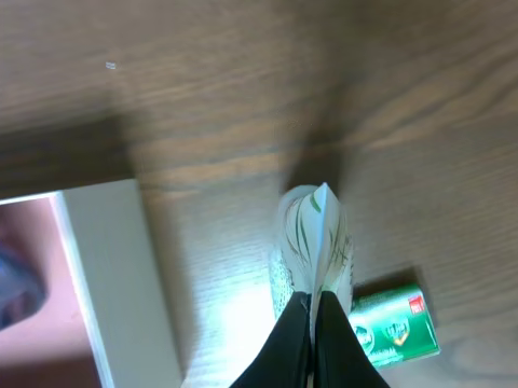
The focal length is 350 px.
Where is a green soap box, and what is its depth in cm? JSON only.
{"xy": [391, 321], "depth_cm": 27.8}
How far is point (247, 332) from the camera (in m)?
0.310
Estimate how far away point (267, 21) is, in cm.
27.8
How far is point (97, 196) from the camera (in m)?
0.239
